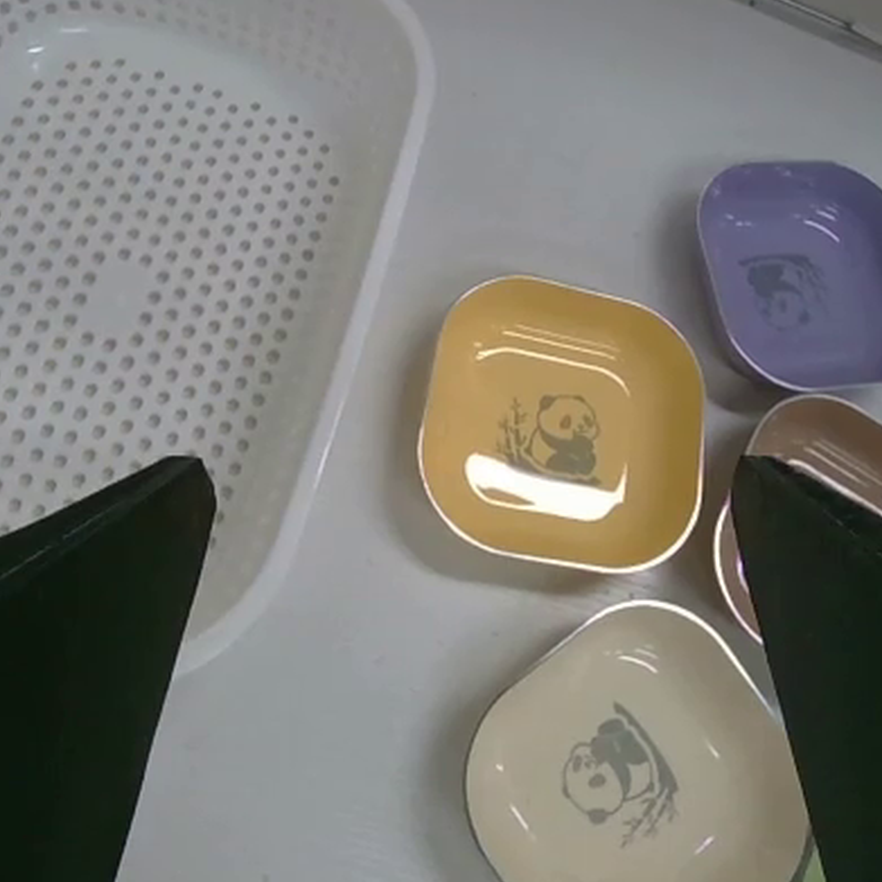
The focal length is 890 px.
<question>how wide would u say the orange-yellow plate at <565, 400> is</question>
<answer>0.140 meters</answer>
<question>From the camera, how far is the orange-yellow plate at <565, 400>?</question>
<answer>0.471 meters</answer>
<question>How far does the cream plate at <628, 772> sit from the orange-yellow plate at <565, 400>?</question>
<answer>0.185 meters</answer>
